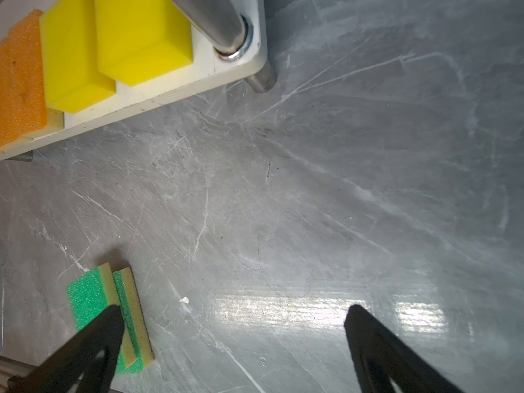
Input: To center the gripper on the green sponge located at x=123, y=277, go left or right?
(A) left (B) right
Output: A
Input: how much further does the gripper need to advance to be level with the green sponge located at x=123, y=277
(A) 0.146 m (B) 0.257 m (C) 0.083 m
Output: A
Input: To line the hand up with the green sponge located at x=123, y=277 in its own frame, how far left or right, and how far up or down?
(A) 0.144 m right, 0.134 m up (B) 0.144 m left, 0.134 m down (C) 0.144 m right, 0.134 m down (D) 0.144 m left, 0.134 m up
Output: B
